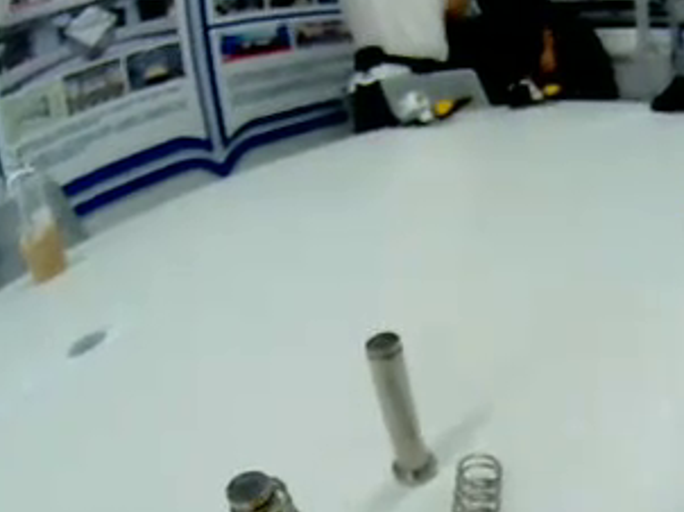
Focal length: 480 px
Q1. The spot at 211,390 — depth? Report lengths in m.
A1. 0.254 meters

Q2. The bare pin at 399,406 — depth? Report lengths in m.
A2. 0.149 meters

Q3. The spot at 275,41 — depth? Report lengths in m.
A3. 2.249 meters

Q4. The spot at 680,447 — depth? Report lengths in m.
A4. 0.133 meters

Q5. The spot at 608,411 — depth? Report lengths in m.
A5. 0.163 meters

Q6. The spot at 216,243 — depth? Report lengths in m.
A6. 0.537 meters

